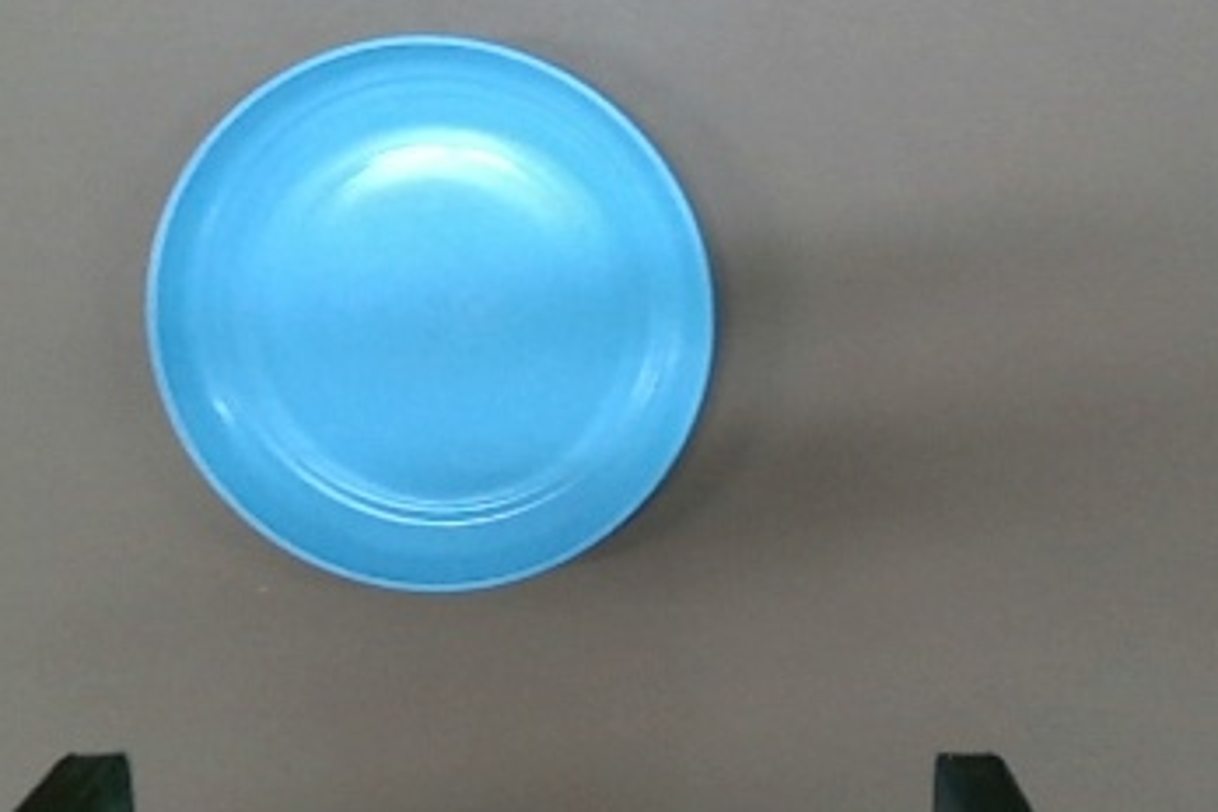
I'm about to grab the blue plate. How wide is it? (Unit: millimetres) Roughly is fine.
198 millimeters
